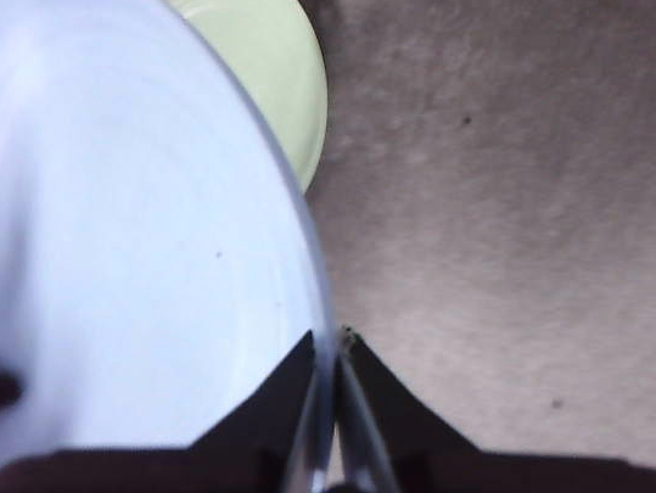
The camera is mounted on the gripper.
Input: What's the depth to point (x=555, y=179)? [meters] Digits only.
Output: 0.296
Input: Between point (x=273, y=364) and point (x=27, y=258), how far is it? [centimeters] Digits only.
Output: 10.6
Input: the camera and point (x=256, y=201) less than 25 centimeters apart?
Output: yes
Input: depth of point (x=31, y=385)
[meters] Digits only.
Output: 0.208
